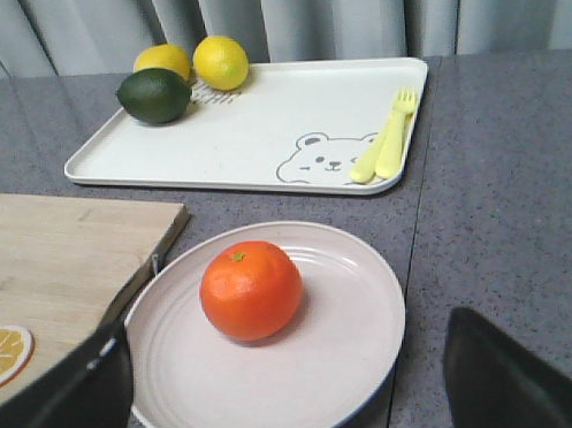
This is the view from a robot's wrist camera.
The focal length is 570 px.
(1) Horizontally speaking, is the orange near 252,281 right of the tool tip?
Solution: nope
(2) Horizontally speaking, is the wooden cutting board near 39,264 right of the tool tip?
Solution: nope
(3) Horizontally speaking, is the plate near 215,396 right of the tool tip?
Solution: nope
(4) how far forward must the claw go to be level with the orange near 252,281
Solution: about 23.3 centimetres
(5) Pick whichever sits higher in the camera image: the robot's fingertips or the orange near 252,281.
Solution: the orange near 252,281
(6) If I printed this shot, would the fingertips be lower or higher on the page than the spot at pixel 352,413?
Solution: higher
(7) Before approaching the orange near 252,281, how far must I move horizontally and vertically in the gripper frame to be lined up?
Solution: 2.5 centimetres to the left / 10.9 centimetres down
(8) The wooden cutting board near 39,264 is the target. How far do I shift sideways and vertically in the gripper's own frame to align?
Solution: 21.8 centimetres to the left / 15.4 centimetres down
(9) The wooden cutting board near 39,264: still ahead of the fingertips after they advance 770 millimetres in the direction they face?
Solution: nope
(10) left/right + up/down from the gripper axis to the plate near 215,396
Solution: 4.8 centimetres to the left / 17.7 centimetres down
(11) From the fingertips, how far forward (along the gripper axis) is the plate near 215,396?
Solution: about 20.3 centimetres
